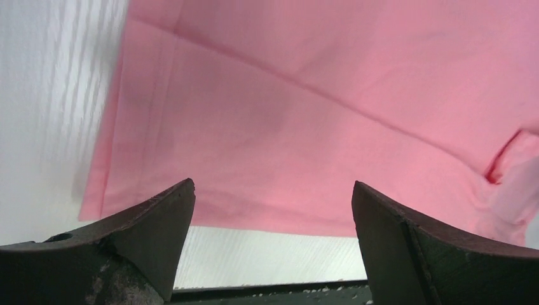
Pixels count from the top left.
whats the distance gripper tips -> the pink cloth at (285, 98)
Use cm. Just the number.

6.5

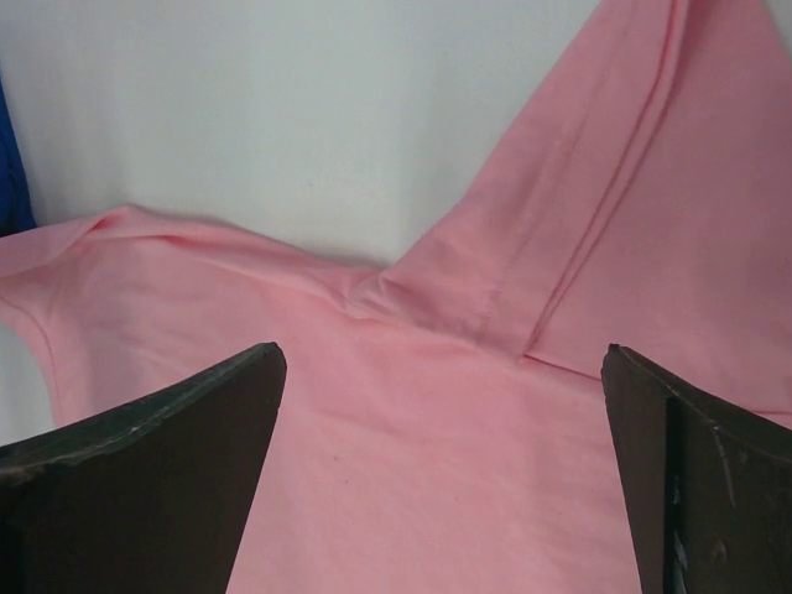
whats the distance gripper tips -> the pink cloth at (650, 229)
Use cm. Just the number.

8.9

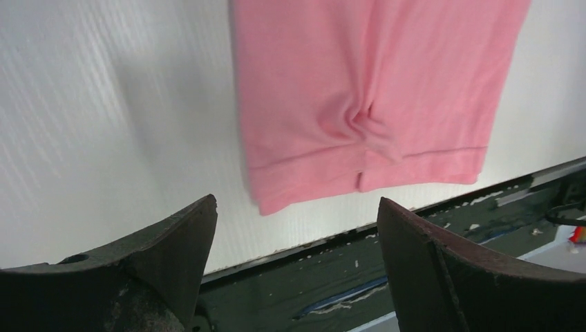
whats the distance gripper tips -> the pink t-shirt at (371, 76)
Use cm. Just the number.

10.6

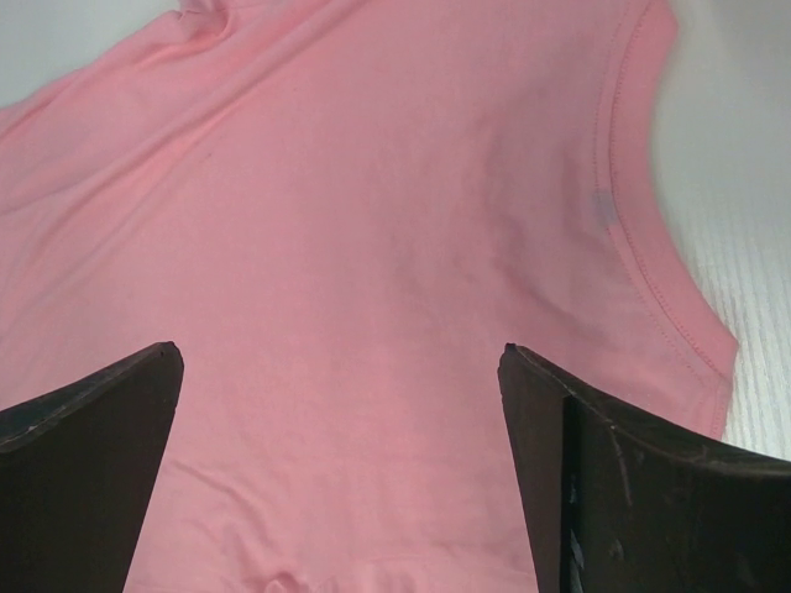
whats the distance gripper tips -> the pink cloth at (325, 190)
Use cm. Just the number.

17.2

